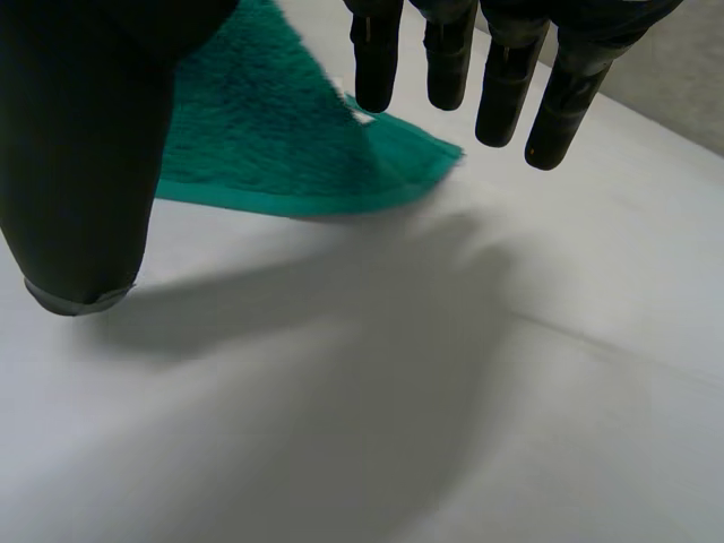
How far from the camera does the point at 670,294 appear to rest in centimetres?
20.8

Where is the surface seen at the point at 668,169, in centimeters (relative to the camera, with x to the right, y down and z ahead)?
(26.8, -8.5, 38.1)

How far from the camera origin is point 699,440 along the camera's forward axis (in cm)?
14.1

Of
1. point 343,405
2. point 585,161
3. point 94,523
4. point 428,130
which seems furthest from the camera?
point 585,161

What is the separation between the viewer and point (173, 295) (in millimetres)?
127

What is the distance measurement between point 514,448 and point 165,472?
8.7cm

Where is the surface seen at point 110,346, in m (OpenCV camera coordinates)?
(-0.062, 0.020, 0.111)

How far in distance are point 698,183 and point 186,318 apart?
43.1cm

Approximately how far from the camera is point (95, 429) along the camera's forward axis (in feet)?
0.32

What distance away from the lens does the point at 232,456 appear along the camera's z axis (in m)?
0.10

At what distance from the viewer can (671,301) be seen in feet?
0.67

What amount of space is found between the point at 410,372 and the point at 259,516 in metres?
0.06

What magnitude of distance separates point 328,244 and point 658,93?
1.875ft

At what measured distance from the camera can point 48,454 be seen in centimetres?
9.1

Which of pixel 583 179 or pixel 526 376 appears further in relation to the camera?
pixel 583 179

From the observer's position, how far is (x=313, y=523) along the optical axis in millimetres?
92

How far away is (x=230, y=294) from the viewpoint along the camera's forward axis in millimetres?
133

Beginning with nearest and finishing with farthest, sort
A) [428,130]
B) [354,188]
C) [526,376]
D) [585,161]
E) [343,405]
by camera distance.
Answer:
[343,405], [526,376], [354,188], [428,130], [585,161]

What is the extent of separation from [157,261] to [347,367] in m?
0.07

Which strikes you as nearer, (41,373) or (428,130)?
(41,373)

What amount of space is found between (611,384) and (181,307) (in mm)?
140

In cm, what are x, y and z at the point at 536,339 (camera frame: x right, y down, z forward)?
(6.2, 2.5, 15.5)

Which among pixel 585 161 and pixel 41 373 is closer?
pixel 41 373
